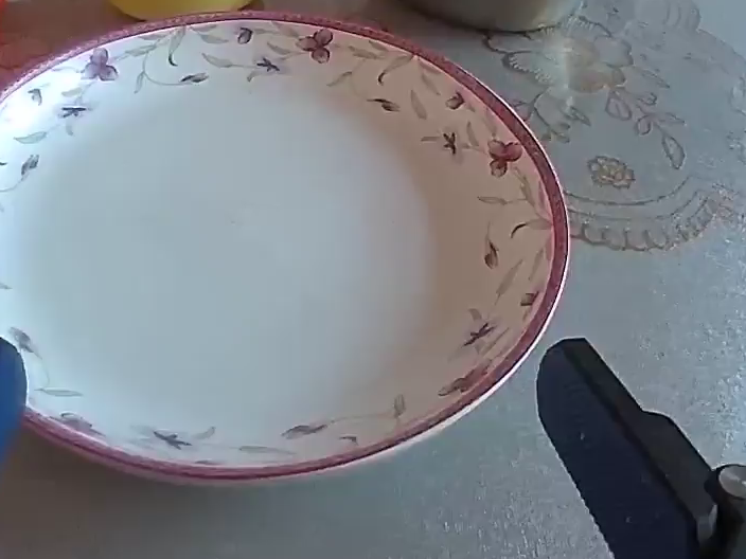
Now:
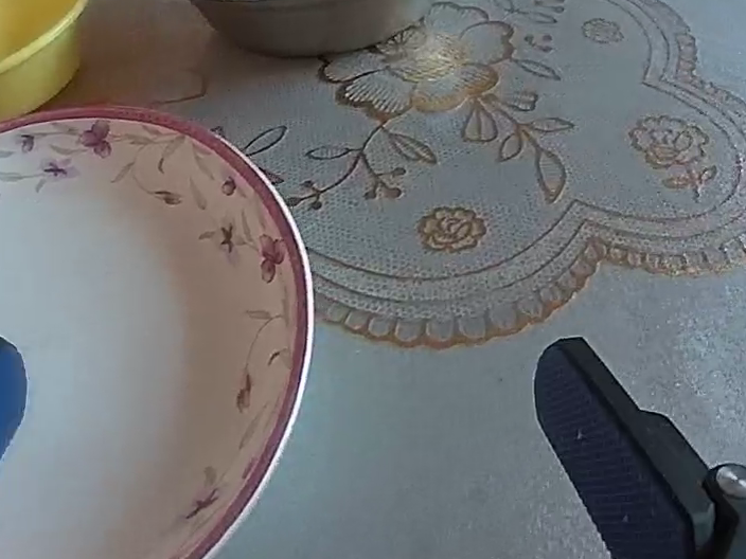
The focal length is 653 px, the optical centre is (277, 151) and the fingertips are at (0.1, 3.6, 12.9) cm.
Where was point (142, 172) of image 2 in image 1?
[360, 81]
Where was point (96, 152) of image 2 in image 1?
[313, 57]
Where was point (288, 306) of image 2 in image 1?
[531, 191]
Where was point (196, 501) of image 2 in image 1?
[470, 332]
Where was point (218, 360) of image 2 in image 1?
[458, 231]
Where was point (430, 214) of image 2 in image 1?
[594, 159]
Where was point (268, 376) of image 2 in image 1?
[513, 243]
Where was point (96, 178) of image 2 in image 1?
[311, 79]
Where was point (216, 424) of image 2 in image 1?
[470, 278]
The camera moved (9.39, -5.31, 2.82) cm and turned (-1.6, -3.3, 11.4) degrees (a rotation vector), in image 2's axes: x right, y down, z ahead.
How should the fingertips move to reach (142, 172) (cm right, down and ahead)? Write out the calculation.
Match in image 1: (360, 81)
Lens distortion: small
Corrected for the turn = (360, 81) rotated by (1.6, 3.3, -11.4) degrees = (381, 43)
Parallax in x = 381 - 142 = 239 px
Pixels from centre = 381 - 277 = 104 px
Depth = (focal length * move right - pixels from centre * move ahead) / parallax = (653 * 9.39 - 104 * 2.82) / 239 = (6131.67 - 293.28) / 239 = 5838.39 / 239 = 24.4 cm
Right of the camera = (x - centre x) * depth / focal length = (142 - 277) * 24.4 / 653 = -5.0 cm
Down from the camera = (y - centre y) * depth / focal length = (172 - 151) * 24.4 / 653 = 0.8 cm
From the fingertips = (right, down, depth) - fingertips = (-5.0, 0.8, 24.4) - (0.1, 3.6, 12.9) = (-5.1, -2.8, 11.5) cm
Between the fingers? no
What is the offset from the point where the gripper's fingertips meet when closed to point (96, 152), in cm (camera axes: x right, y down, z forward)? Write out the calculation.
Match in image 1: (313, 57)
Lens distortion: small
Corrected for the turn = (313, 57) rotated by (1.6, 3.3, -11.4) degrees = (330, 29)
Parallax in x = 330 - 96 = 234 px
Pixels from centre = 330 - 277 = 53 px
Depth = (focal length * move right - pixels from centre * move ahead) / parallax = (653 * 9.39 - 53 * 2.82) / 234 = (6131.67 - 149.46) / 234 = 5982.21 / 234 = 25.6 cm
Right of the camera ~ -7.3 cm
Down from the camera ~ 0.1 cm
From the fingertips = (right, down, depth) - fingertips = (-7.3, 0.1, 25.6) - (0.1, 3.6, 12.9) = (-7.4, -3.5, 12.7) cm
Between the fingers? no
